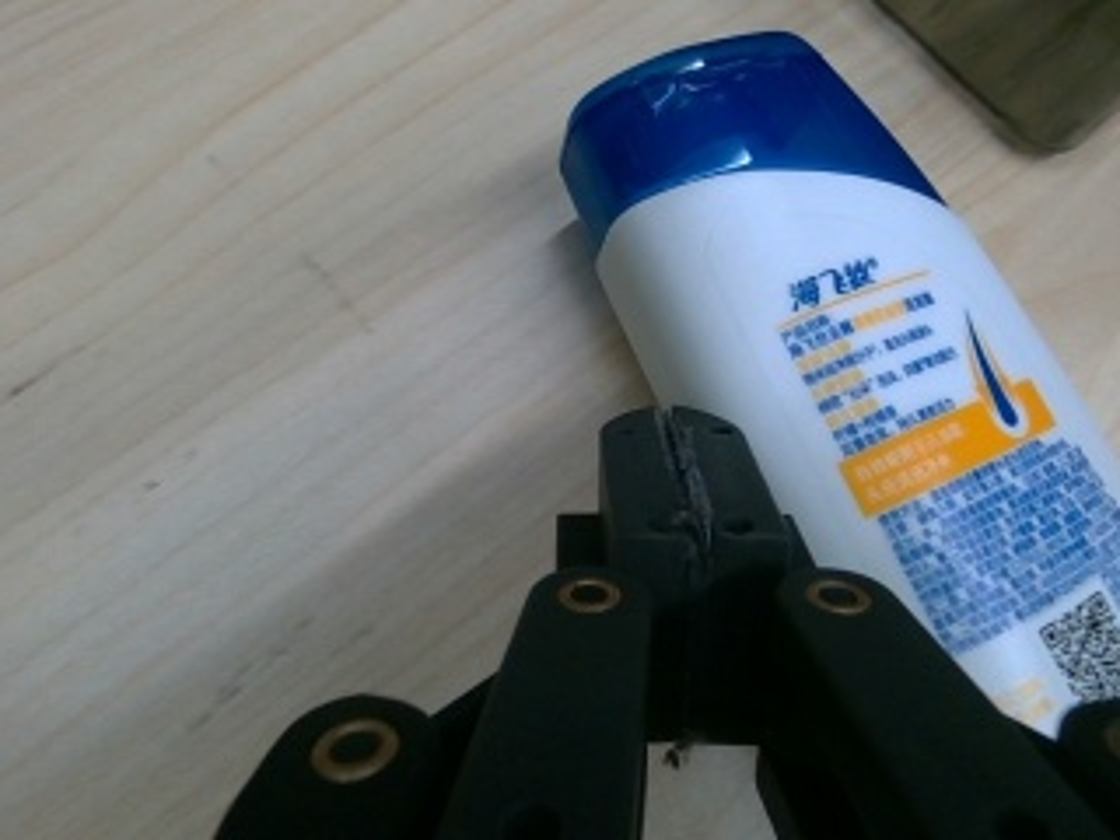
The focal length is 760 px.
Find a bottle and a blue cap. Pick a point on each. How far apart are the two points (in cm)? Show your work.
Bottle: pixel (824, 320), depth ≈ 10.8 cm
Blue cap: pixel (736, 106), depth ≈ 11.6 cm
Difference across the image ≈ 3.6 cm
Depth difference = 11.6 − 10.8 = 0.8 cm
Total distance = √(difference across the image² + depth difference²) = √(3.6² + 0.8²) = 3.7 cm
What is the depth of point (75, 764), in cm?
10.5
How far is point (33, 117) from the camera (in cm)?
13.2
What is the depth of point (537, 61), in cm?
14.7
